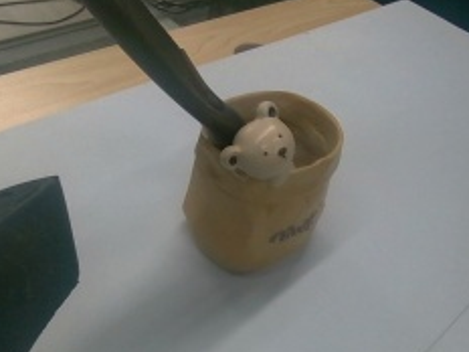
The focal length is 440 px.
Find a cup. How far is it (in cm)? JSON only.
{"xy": [253, 217], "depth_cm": 22.5}
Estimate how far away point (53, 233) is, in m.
0.082
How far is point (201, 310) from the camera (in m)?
0.245
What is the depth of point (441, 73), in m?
0.459
